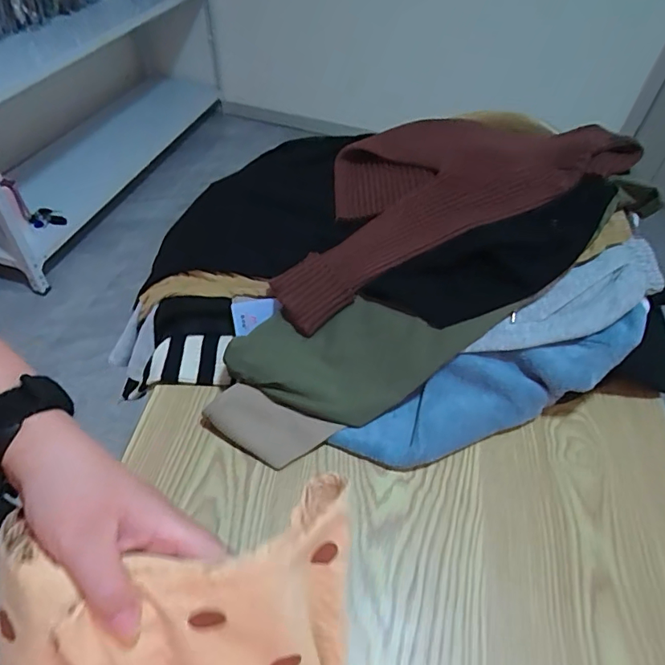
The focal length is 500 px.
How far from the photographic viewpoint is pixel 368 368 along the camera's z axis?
1.763ft

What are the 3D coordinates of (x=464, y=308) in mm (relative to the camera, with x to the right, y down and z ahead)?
(146, -27, 548)

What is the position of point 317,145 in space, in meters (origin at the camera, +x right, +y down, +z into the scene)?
(-0.021, -0.269, 0.716)

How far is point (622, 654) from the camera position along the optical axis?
0.420 meters

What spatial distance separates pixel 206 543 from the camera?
0.273 m

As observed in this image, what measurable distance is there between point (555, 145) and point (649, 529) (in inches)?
18.28

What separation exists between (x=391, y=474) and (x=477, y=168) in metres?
0.382

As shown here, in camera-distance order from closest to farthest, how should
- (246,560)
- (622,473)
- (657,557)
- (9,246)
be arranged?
(246,560)
(657,557)
(622,473)
(9,246)

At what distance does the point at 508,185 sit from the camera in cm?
60.2

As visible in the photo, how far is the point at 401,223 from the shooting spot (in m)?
0.584

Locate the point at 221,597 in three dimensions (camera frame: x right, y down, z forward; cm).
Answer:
(-5.7, 13.7, 25.7)

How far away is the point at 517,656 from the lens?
16.07 inches

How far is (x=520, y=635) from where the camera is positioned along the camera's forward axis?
41.9 centimetres

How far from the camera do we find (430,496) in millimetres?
493

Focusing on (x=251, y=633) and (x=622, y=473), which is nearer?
(x=251, y=633)

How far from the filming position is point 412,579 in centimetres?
43.2

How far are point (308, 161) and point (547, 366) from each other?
1.376ft

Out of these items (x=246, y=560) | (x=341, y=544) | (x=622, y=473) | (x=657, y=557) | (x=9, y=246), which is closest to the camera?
(x=246, y=560)

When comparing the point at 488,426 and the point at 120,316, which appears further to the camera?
the point at 120,316

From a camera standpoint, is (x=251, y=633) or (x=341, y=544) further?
(x=341, y=544)

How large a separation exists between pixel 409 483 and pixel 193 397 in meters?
0.252

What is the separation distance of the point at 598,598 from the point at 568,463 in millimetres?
132

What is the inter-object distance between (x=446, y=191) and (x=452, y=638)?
0.464 m
